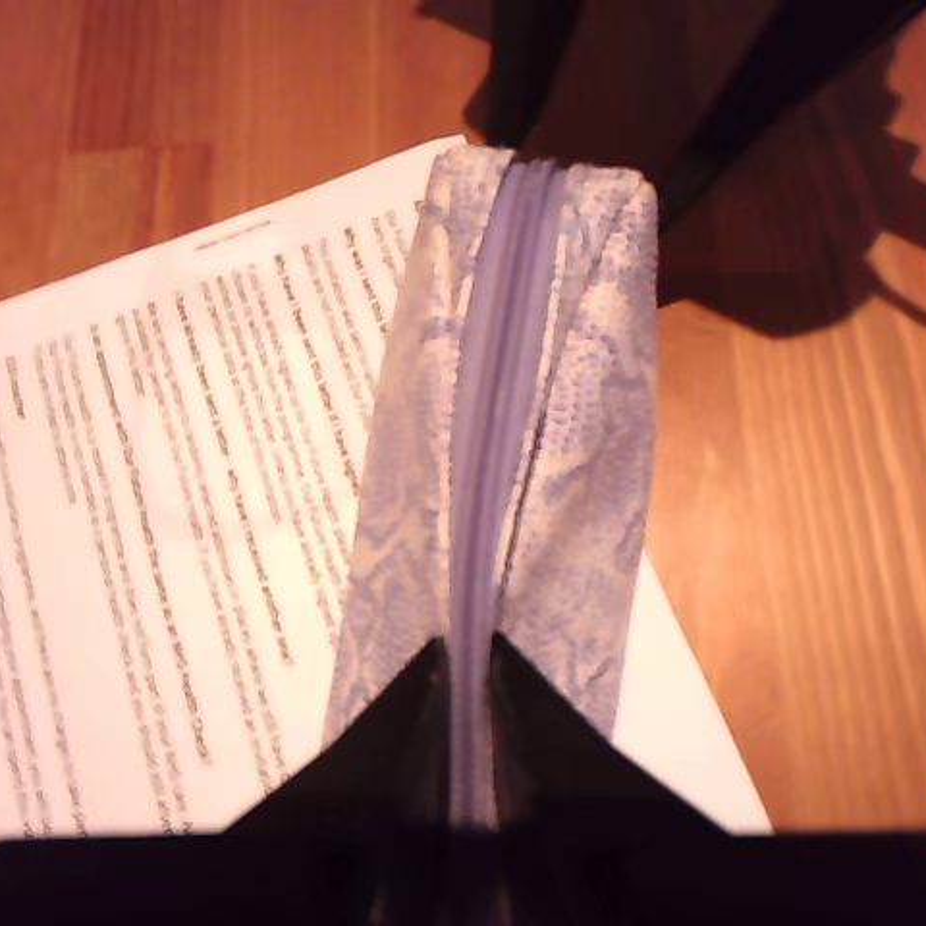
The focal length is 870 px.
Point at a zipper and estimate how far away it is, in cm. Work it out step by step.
Position in the image: (508, 309)
Edges: (452, 820), (523, 162)
Size in the image = sqrt((523 - 452)^2 + (820 - 162)^2) = 662 px
True size: about 10.5 cm
Depth = focal length * true size / size in the image = 870 * 10.5 / 662 = 13.8 cm
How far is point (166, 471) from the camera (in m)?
0.227
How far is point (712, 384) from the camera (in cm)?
21.9
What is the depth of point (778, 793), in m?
0.190
